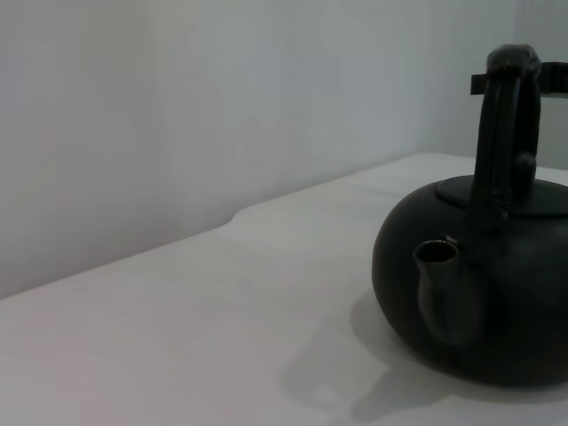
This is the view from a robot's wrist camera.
[request] Which one is closer up, pixel (313, 195) or pixel (393, 222)?
[A] pixel (393, 222) [B] pixel (313, 195)
[reply] [A] pixel (393, 222)
